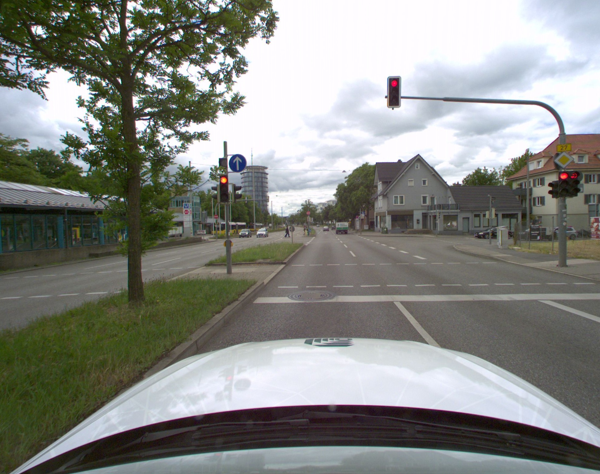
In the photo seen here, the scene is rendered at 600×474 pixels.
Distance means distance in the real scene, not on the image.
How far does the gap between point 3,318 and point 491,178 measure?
58285 millimetres

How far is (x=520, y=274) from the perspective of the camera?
8.42 m

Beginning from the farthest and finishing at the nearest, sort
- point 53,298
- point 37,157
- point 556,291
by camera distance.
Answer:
1. point 37,157
2. point 53,298
3. point 556,291

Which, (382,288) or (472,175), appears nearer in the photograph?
(382,288)

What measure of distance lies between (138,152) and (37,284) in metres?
8.57

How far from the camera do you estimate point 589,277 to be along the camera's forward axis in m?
7.65

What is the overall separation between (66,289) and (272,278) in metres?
5.56

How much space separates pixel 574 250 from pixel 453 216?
32263 millimetres

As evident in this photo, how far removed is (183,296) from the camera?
5491 millimetres

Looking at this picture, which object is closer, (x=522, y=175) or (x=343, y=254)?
(x=343, y=254)

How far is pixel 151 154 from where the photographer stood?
5.06 meters

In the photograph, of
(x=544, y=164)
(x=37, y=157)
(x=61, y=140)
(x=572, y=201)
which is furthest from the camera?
(x=37, y=157)

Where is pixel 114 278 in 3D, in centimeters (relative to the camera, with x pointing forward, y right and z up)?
(1048, -615, -137)

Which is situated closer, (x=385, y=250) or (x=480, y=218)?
(x=385, y=250)

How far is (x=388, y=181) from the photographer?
47061 millimetres

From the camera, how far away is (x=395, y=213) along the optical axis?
44.0 meters

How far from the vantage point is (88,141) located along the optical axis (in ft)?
14.6

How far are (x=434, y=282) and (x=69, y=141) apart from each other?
7901 millimetres

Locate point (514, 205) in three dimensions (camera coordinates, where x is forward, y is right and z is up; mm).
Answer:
(38739, 30313, 4313)

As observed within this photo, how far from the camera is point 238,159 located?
31.4 feet

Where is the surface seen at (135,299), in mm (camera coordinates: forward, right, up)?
(5031, -2627, -987)

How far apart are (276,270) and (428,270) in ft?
16.8

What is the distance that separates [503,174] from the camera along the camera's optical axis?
184 ft
